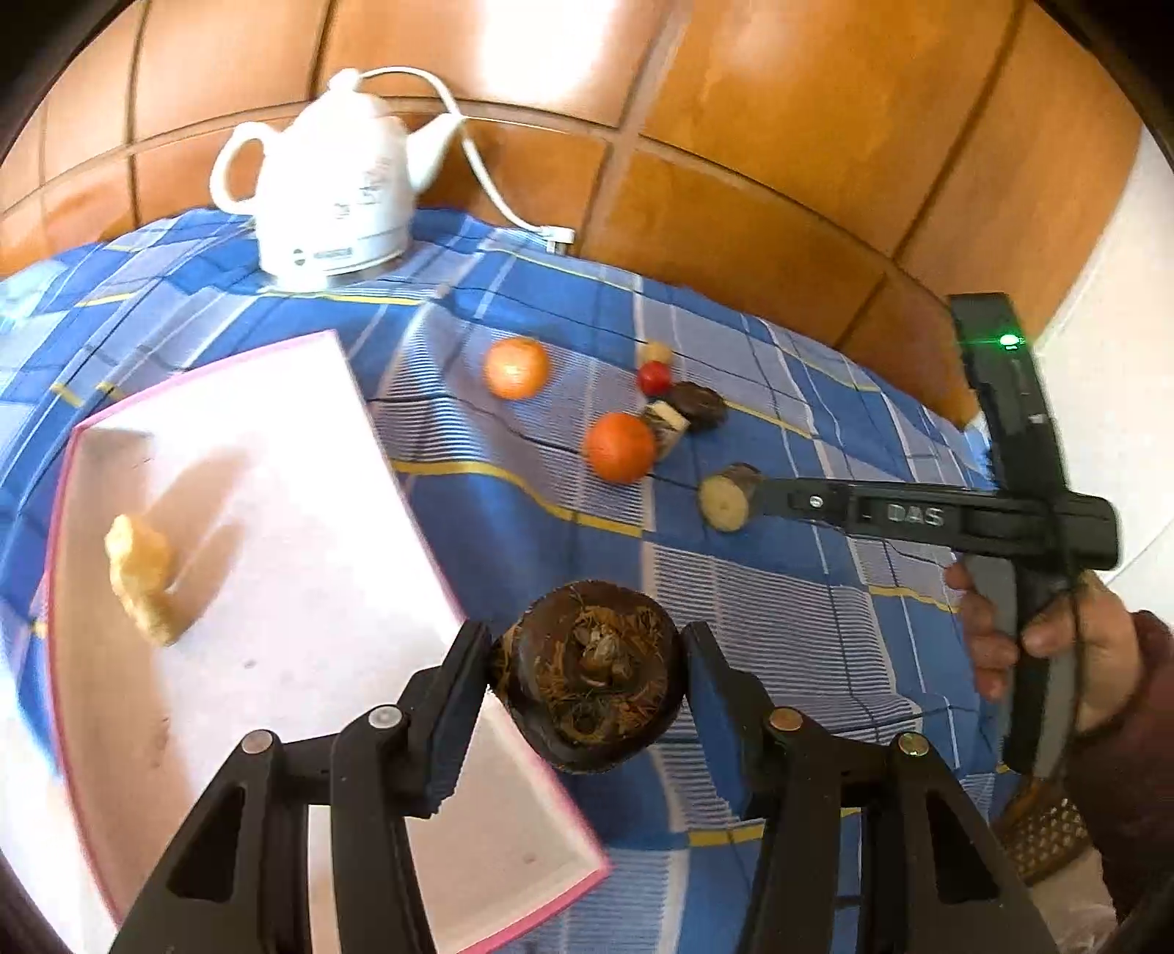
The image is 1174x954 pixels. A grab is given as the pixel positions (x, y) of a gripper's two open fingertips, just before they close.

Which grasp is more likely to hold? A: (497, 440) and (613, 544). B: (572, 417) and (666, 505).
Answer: B

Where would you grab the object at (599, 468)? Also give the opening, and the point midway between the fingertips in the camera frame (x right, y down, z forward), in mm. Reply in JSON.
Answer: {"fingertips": [[565, 436], [665, 484]], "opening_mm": 61, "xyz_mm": [18, -28, 247]}

